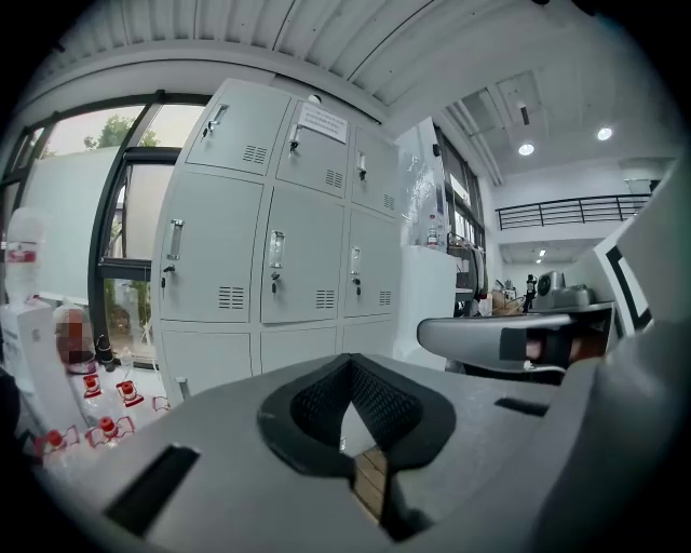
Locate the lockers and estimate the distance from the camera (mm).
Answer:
(270, 259), 447 mm

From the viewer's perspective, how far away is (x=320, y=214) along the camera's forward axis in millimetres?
538

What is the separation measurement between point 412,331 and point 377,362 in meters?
0.744

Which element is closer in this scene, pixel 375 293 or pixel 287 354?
pixel 287 354

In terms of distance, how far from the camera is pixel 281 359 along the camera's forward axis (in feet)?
1.553

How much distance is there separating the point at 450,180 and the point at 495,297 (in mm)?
3031

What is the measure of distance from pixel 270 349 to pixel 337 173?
67.0 centimetres

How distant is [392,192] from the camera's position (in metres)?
0.737

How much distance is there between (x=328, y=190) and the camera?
0.553m

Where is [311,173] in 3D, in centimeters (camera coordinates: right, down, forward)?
(-12.5, -36.7, 51.5)

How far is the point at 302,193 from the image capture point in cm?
50.2

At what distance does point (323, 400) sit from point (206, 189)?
56.4cm

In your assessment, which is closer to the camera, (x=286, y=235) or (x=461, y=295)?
(x=286, y=235)

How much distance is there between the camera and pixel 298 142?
480mm

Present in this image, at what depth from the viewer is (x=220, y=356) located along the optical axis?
1.228ft

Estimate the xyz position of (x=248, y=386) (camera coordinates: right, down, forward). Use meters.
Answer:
(-0.047, 0.053, 0.063)

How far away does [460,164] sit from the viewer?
3488 millimetres

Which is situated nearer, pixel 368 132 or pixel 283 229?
pixel 283 229
